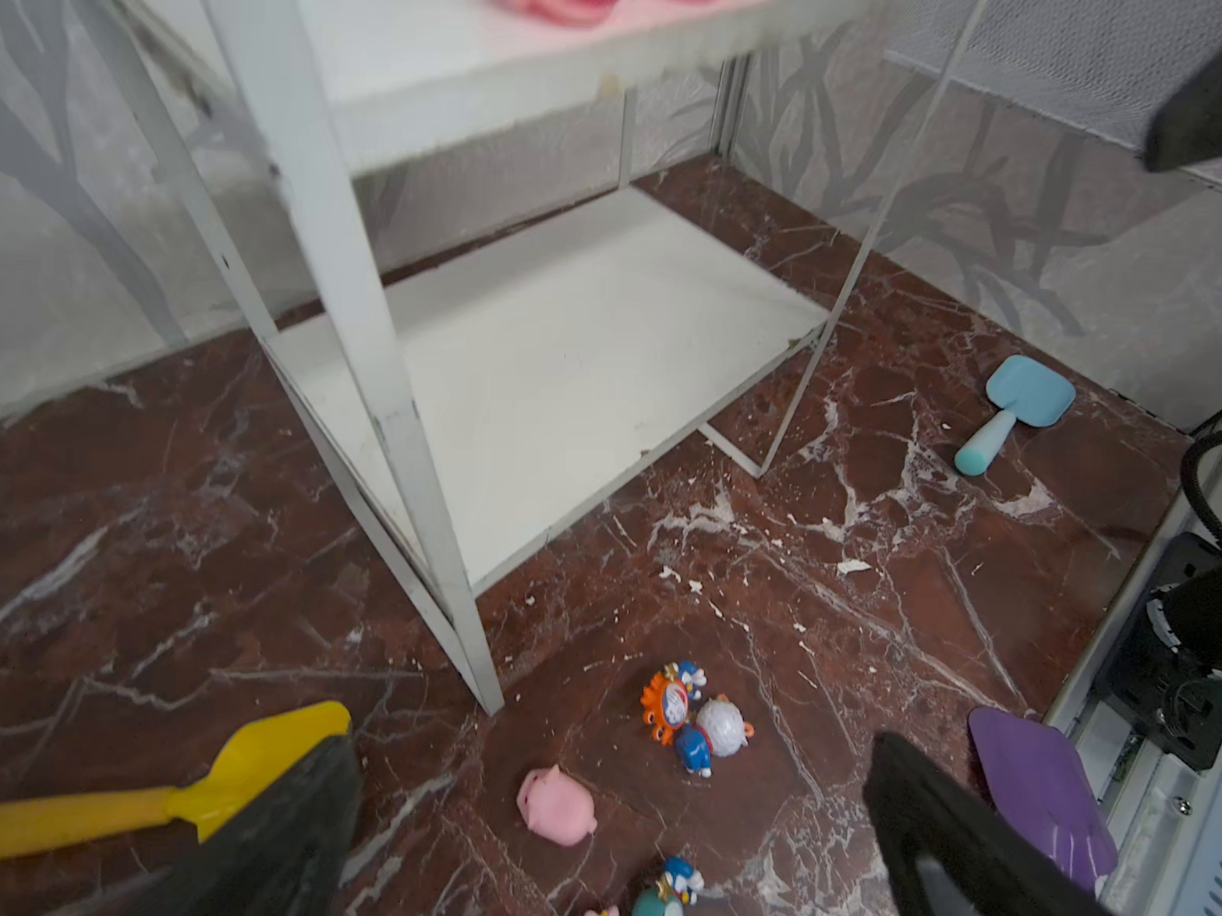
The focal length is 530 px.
Q: Suppose the yellow shovel seen at <82, 816> gets carried past the blue shovel seen at <1028, 391> to its far side. Would it go right or left across the image?
A: right
Q: From this camera angle, which side of the pink pig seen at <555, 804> should you avoid searching to find the blue shovel seen at <1028, 391>: left or right?
A: left
Q: Would pushing the yellow shovel seen at <82, 816> to the left, as seen from the camera, move it toward the pink pig?
A: no
Q: Which direction should the pink pig be pushed, toward the camera or away from the camera, so it ends up the same distance from the lens as the blue shovel seen at <1028, 391>?
A: away from the camera
